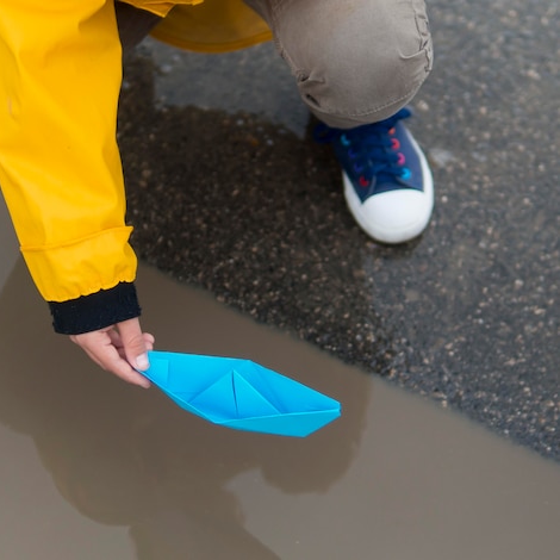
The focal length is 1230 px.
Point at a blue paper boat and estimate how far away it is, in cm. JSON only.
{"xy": [241, 394], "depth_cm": 100.7}
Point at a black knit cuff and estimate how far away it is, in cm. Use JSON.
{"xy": [95, 310], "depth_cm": 101.6}
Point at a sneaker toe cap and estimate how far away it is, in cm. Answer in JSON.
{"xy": [396, 215], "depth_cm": 121.0}
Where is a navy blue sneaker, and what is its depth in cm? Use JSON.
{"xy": [384, 178], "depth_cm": 123.4}
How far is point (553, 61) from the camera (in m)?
1.324
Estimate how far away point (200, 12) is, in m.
1.185
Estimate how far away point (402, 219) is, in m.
1.210
